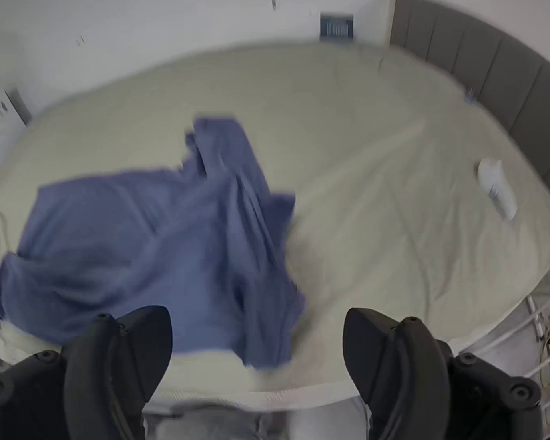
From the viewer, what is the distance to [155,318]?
7.9 centimetres

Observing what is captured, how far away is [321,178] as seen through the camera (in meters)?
0.351

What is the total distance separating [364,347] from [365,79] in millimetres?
677

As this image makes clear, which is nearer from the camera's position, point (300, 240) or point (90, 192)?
point (300, 240)

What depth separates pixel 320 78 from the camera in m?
0.536

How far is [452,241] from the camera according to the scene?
0.937 feet

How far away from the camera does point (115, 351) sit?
0.163 feet

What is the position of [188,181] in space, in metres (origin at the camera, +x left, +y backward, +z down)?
(0.134, -0.333, -0.059)

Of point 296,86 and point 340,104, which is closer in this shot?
point 340,104

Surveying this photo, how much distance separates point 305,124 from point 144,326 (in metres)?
0.436

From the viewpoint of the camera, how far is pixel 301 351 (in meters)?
0.229

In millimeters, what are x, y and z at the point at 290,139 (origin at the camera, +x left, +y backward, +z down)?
(-30, -401, -148)

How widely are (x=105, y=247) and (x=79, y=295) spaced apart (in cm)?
8.7

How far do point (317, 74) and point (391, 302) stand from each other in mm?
598

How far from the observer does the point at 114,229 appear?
0.301m

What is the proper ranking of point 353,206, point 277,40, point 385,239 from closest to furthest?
point 385,239 → point 353,206 → point 277,40

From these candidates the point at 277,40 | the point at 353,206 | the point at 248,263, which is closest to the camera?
the point at 248,263

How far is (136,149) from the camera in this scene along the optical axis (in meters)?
0.415

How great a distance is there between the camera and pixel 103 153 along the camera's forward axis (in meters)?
0.421

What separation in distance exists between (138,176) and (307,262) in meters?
0.323

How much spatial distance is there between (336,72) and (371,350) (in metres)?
0.700

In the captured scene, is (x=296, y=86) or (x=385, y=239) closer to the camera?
(x=385, y=239)

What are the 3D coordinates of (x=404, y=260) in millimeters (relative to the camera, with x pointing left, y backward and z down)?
(-178, -278, 56)
